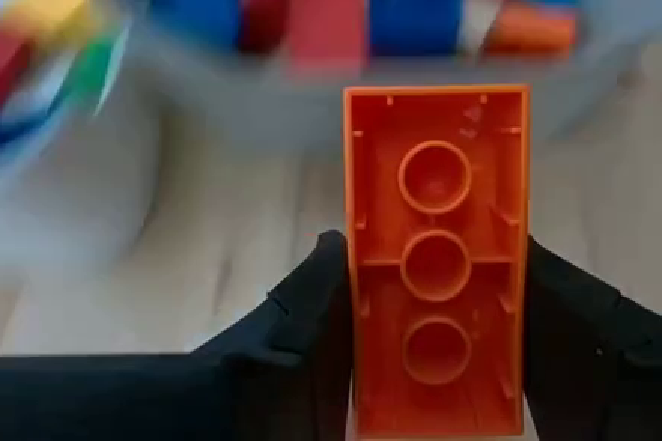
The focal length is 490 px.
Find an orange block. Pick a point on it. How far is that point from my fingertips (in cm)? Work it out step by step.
Where the fingertips would meet: at (426, 259), depth: about 11.0 cm
Orange block: at (438, 139), depth: about 9.0 cm
Forward = object depth - fingertip depth = 9.0 - 11.0 = -2.0 cm
Right of the fingertips: about 0.1 cm
Down from the fingertips: about -2.6 cm
Straight-line distance = sqrt(forward^2 + right^2 + down^2) = sqrt((-2.0)^2 + 0.1^2 + (-2.6)^2) = 3.3 cm
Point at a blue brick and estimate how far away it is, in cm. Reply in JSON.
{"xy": [193, 3], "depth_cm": 15.7}
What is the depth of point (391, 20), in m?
0.166
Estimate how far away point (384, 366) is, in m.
0.089
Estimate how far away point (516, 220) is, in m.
0.085
